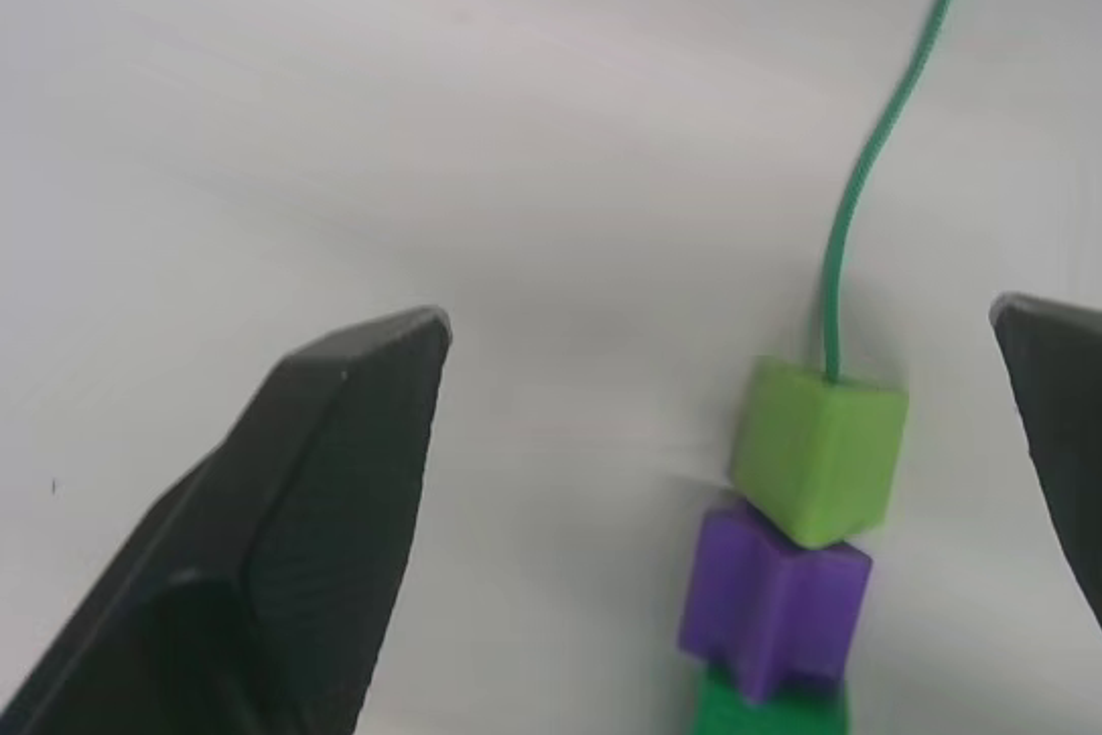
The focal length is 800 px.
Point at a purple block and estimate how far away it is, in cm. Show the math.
Position in the image: (774, 608)
Opposite edges: (690, 587), (853, 630)
Span in the image = sqrt((853 - 690)^2 + (630 - 587)^2) = 169 px
Real span: about 3.1 cm
Distance = focal length * real span / span in the image = 800 * 3.1 / 169 = 14.7 cm
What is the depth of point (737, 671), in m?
0.145
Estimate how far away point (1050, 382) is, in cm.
8.9
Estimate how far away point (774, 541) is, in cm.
14.3
